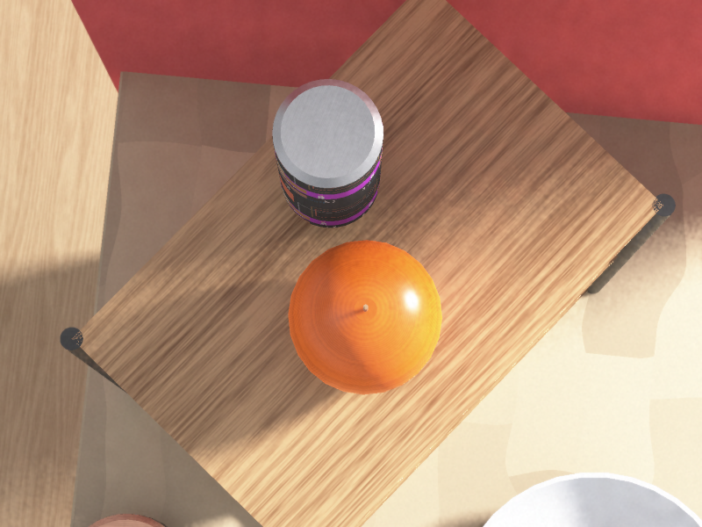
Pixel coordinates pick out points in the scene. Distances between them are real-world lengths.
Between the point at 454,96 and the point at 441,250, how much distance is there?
85 mm

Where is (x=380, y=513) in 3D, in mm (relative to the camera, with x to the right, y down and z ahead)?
(20, 171, 1479)

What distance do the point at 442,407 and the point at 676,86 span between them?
0.363 meters

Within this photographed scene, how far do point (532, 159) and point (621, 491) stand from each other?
0.364 m

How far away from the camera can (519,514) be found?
1.449m

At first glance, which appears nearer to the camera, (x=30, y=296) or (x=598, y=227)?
(x=598, y=227)

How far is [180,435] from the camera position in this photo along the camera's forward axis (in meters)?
1.142

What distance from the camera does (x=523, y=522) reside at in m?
1.455

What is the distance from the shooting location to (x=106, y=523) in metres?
1.443

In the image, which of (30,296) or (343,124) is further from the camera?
(30,296)

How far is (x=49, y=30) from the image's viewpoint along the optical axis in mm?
2467

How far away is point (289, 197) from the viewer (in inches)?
43.92

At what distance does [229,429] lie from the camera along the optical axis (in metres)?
1.142

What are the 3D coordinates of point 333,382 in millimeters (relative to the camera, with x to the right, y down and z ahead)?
(-9, 61, 1100)

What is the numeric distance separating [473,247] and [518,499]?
0.328m

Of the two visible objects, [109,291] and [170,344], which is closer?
[170,344]

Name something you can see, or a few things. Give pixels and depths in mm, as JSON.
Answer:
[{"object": "can", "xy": [328, 152], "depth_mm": 1026}]

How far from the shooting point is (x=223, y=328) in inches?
45.26
